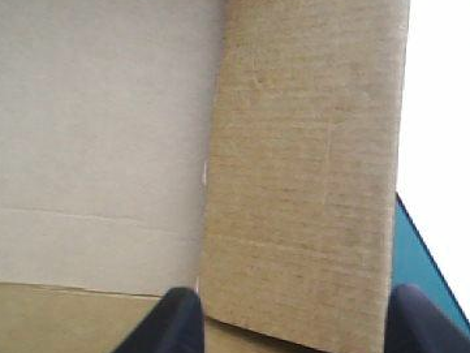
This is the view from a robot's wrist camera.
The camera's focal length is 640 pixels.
Prompt: Checking: how far is the box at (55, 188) from my camera right now?
Options: 21.0 in | 12.7 in
Response: 12.7 in

Prompt: Does the end effector need a leftward or rightward shift to align with the box?
Options: left | right
Response: left

